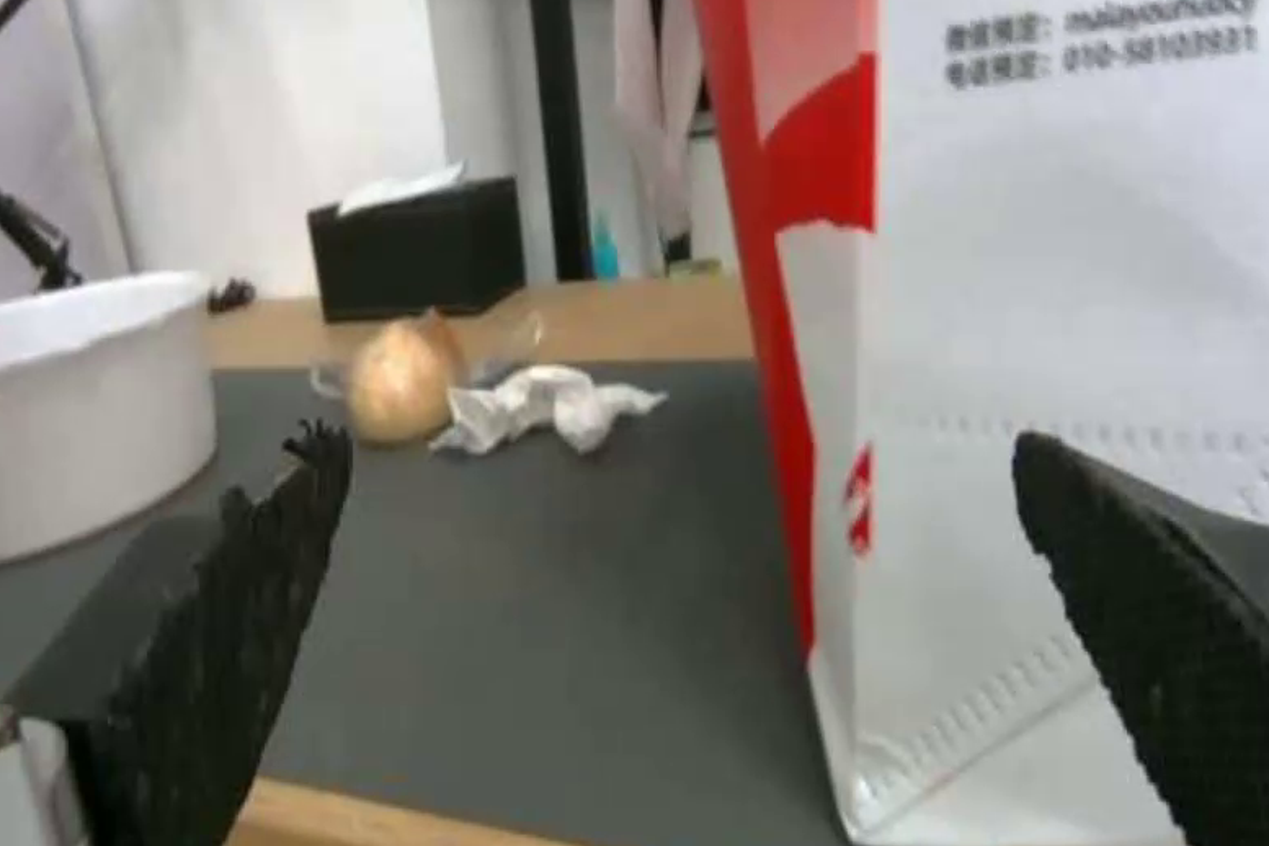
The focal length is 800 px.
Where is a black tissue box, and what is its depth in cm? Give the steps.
Pixel: (446, 249)
Endpoints: (318, 272), (521, 239)
Size in pixels = sqrt((521 - 318)^2 + (272 - 239)^2) = 206 px
Real size ≈ 23.3 cm
Distance = focal length * real size / size in pixels = 800 * 23.3 / 206 = 90.5 cm
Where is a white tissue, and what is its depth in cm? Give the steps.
Pixel: (561, 396)
Endpoints: (451, 411), (653, 408)
Size in pixels = sqrt((653 - 451)^2 + (411 - 408)^2) = 202 px
Real size ≈ 13.3 cm
Distance = focal length * real size / size in pixels = 800 * 13.3 / 202 = 52.7 cm
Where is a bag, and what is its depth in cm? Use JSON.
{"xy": [1060, 139], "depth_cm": 17.3}
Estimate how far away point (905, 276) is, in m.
0.19
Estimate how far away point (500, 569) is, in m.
0.39
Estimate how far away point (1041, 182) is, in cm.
17.6
